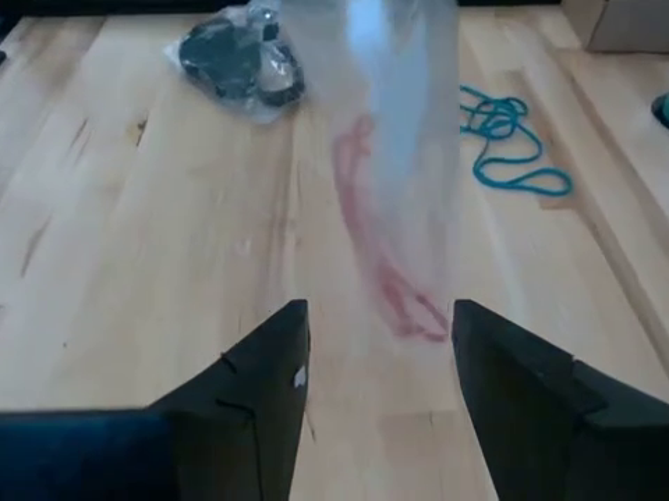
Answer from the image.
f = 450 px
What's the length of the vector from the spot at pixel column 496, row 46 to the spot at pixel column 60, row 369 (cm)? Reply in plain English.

Around 47.2 cm, point to point.

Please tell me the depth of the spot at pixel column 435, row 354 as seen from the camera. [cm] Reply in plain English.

25.4 cm, roughly.

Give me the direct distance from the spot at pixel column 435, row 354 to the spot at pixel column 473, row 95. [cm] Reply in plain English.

My estimate is 26.2 cm.

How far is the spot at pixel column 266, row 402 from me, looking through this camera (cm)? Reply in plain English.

Around 6.3 cm.

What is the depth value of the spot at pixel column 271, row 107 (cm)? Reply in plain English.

Estimated at 39.6 cm.

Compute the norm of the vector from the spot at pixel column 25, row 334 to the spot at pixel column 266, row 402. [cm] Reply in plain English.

It comes to 26.9 cm.

